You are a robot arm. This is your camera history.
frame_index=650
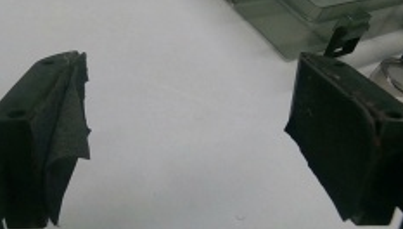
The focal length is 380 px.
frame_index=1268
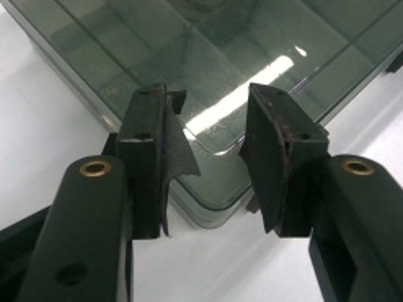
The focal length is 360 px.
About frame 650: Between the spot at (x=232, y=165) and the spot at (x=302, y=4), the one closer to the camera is the spot at (x=232, y=165).
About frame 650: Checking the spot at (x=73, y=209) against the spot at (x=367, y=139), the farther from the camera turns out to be the spot at (x=73, y=209).
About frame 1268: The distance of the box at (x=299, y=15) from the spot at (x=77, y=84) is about 101 millimetres.
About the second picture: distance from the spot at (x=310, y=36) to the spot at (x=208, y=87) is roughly 54 millimetres
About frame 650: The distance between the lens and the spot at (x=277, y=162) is 190 millimetres.
